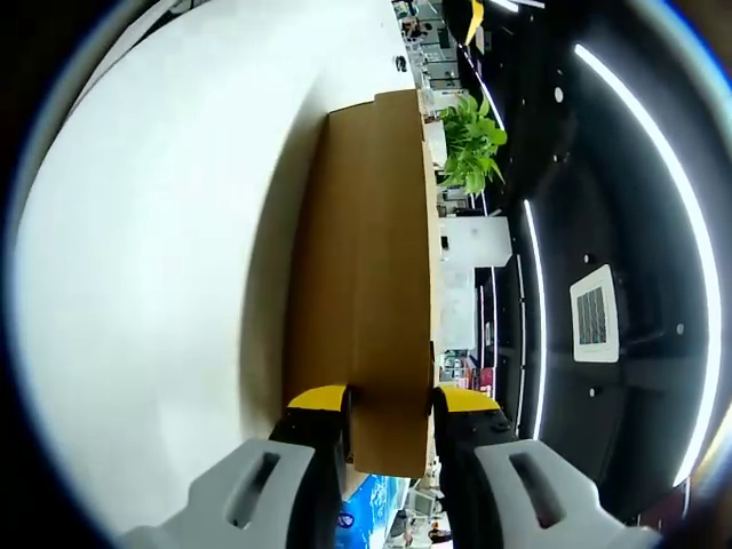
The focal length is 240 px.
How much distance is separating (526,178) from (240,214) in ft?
15.976

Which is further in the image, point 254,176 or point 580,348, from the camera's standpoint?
point 580,348

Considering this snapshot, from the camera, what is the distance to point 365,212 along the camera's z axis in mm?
137

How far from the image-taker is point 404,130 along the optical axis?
14.8 centimetres

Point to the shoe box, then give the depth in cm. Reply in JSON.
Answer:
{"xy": [372, 262], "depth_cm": 12.7}

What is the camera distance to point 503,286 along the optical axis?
513.8 cm

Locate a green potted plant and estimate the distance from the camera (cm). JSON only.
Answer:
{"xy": [470, 142], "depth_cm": 64.7}

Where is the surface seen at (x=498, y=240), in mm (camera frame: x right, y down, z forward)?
(2764, -935, 5263)

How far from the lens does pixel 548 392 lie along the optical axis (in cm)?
285.9

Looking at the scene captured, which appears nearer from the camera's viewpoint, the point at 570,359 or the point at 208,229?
the point at 208,229

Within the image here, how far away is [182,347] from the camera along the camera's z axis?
76 mm

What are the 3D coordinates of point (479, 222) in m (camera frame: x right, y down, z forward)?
(2.316, -1.369, 5.317)

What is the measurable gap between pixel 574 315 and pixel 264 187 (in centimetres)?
342.6

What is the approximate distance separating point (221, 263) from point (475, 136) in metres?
0.789

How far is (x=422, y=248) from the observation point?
0.393 feet

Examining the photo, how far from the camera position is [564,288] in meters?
2.789

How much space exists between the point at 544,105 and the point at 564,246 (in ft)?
7.381

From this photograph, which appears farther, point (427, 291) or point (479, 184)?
point (479, 184)

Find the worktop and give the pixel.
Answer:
[149, 262]

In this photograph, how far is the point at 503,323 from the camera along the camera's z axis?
199.02 inches
